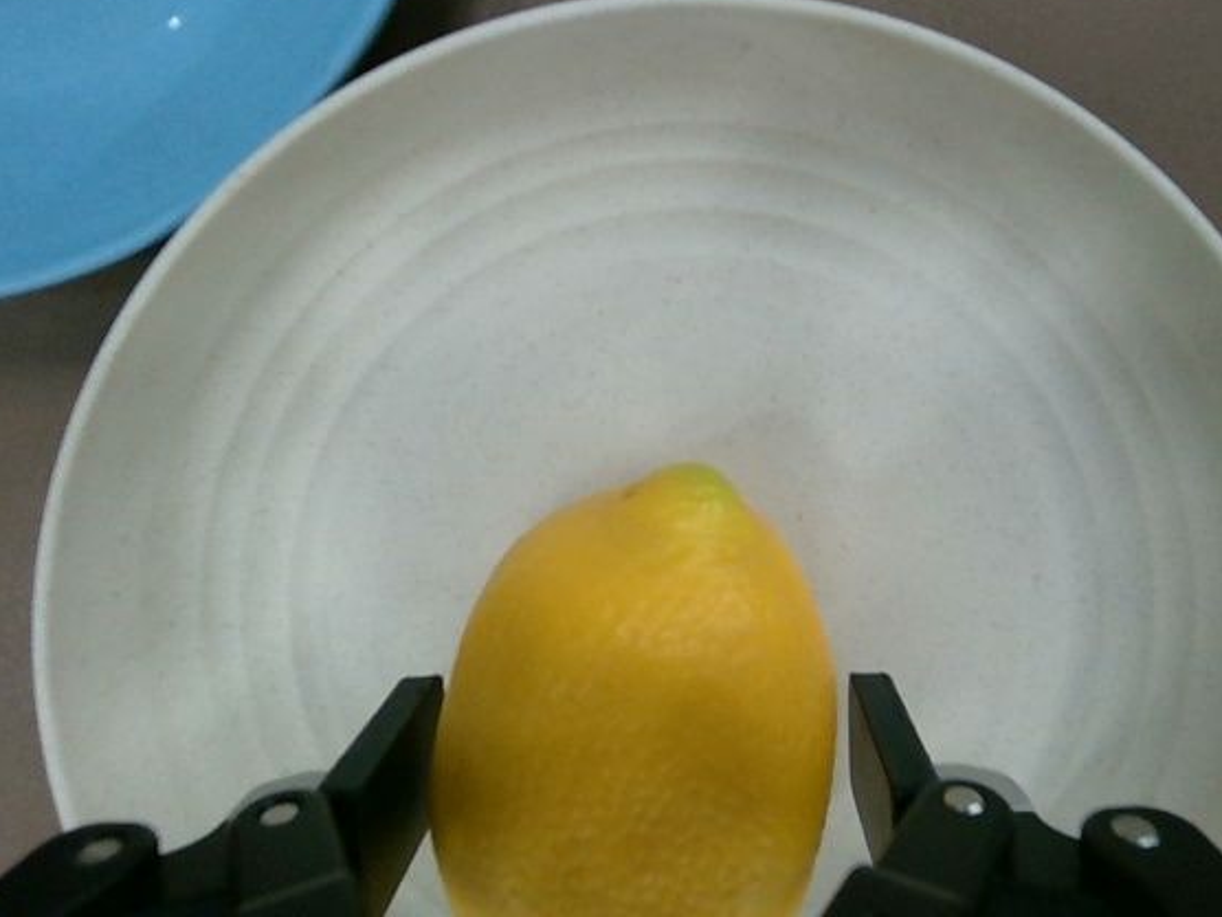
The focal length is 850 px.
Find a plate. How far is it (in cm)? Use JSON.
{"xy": [873, 302], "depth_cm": 16.1}
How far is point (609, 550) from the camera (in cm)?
13.4
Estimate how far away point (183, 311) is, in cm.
13.9
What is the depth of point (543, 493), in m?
0.166
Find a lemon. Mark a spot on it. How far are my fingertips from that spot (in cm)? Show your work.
Where the fingertips would meet: at (646, 702), depth ≈ 16.4 cm
Lemon: at (636, 698), depth ≈ 12.4 cm
Ahead = object depth - fingertip depth = 12.4 - 16.4 = -4.0 cm
Right of the fingertips ≈ 0.1 cm
Down from the fingertips ≈ -1.5 cm
Distance = √(ahead² + right² + down²) = √((-4.0)² + 0.1² + (-1.5)²) = 4.3 cm
